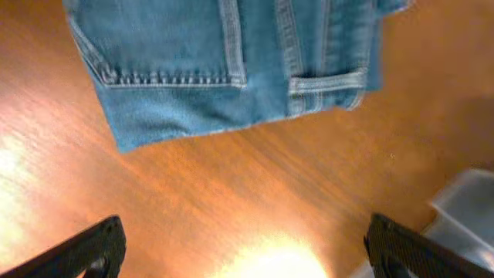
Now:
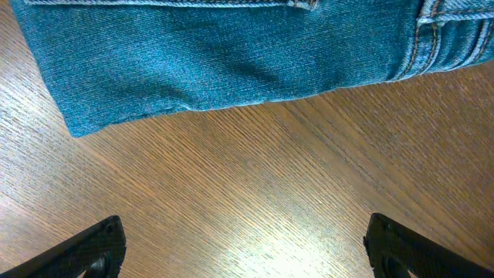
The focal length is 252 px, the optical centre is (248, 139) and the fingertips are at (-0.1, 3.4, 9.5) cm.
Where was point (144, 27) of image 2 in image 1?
[163, 96]
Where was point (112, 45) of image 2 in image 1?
[147, 104]
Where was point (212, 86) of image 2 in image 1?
[197, 123]
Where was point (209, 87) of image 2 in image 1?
[195, 124]
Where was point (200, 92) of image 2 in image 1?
[191, 126]
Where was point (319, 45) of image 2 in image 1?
[248, 103]
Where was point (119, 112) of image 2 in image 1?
[148, 138]
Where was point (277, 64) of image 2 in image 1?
[229, 112]
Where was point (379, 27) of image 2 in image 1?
[277, 93]
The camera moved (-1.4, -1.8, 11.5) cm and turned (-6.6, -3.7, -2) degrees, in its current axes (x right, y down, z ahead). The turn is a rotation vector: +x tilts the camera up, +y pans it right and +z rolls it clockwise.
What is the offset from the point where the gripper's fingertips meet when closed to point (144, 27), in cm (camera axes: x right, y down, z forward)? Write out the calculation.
In image 1: (163, 96)
Lens distortion: small
Corrected for the turn = (163, 96) rotated by (6.6, 3.7, 2) degrees = (181, 64)
Disparity in x = 181 − 144 = 37 px
Pixels from centre = 181 − 248 = -67 px
Depth = (focal length × move right − pixels from centre × move ahead) ÷ disparity = (252 × (-1.4) − (-67) × 11.5) ÷ 37 = (-352.8 − (-770.5)) ÷ 37 = 417.7 ÷ 37 = 11.3 cm
Right of the camera = (x − centre x) × depth ÷ focal length = (144 − 248) × 11.3 ÷ 252 = -4.7 cm
Down from the camera = (y − centre y) × depth ÷ focal length = (27 − 139) × 11.3 ÷ 252 = -5.0 cm
From the fingertips = (right, down, depth) − fingertips = (-4.7, -5.0, 11.3) − (-0.1, 3.4, 9.5) = (-4.6, -8.4, 1.8) cm
Would closing now pinch that exact spot? no
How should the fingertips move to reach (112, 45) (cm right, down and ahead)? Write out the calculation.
In image 1: (147, 104)
Lens distortion: small
Corrected for the turn = (147, 104) rotated by (6.6, 3.7, 2) degrees = (165, 72)
Disparity in x = 165 − 112 = 53 px
Pixels from centre = 165 − 248 = -83 px
Depth = (focal length × move right − pixels from centre × move ahead) ÷ disparity = (252 × (-1.4) − (-83) × 11.5) ÷ 53 = (-352.8 − (-954.5)) ÷ 53 = 601.7 ÷ 53 = 11.4 cm
Right of the camera = (x − centre x) × depth ÷ focal length = (112 − 248) × 11.4 ÷ 252 = -6.2 cm
Down from the camera = (y − centre y) × depth ÷ focal length = (45 − 139) × 11.4 ÷ 252 = -4.3 cm
From the fingertips = (right, down, depth) − fingertips = (-6.2, -4.3, 11.4) − (-0.1, 3.4, 9.5) = (-6.1, -7.7, 1.9) cm
Would closing now pinch that exact spot? no
